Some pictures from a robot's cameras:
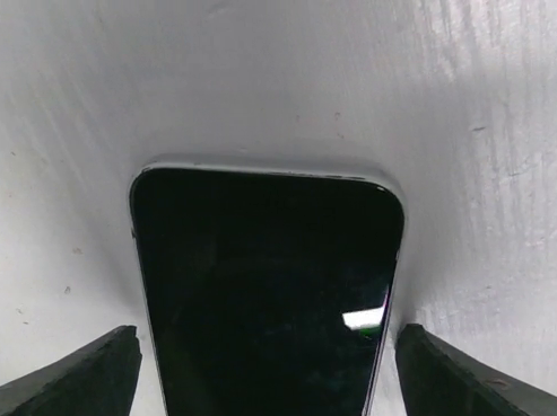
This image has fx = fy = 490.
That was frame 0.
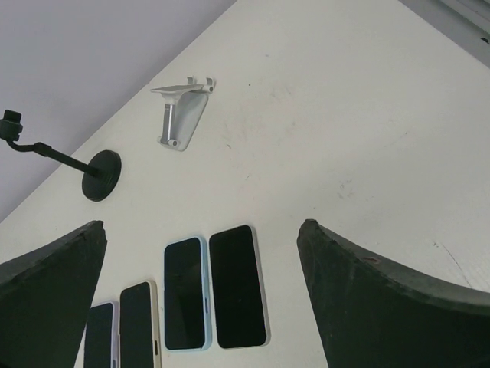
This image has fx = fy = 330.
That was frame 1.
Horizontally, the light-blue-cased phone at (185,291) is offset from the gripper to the left.
